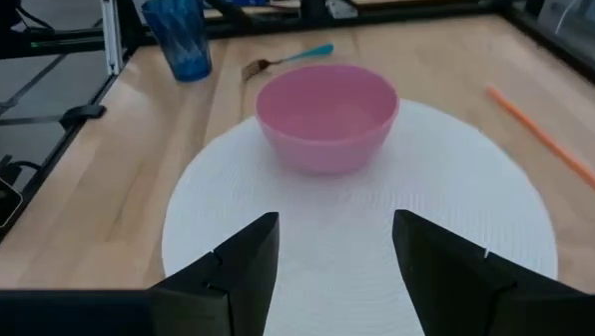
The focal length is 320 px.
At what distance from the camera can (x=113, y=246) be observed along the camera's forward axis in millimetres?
313

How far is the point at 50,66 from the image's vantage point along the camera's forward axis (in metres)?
2.58

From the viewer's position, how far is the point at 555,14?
252.6 cm

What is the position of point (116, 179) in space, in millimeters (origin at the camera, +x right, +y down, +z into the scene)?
(-211, 13, 379)

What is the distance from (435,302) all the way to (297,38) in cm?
61.0

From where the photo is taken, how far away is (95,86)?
552mm

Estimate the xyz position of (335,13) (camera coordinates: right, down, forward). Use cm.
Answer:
(7.6, -30.3, 63.0)

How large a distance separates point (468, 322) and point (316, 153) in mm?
234

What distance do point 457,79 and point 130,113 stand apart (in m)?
0.49

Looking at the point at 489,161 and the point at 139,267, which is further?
the point at 489,161

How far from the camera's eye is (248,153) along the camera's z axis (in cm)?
39.1

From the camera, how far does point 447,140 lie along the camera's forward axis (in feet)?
1.24

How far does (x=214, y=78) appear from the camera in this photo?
0.53m

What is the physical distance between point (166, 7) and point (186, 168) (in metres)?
0.26

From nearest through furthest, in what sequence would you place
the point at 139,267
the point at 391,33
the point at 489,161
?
the point at 139,267 → the point at 489,161 → the point at 391,33

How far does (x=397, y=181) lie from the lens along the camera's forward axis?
340 mm

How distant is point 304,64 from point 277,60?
53mm

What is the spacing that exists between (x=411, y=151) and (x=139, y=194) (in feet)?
1.02

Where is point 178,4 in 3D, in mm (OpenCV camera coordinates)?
(-176, -241, 477)

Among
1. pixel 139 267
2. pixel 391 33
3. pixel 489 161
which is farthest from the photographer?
pixel 391 33

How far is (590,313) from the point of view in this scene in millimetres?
40

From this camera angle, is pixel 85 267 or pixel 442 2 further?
pixel 442 2
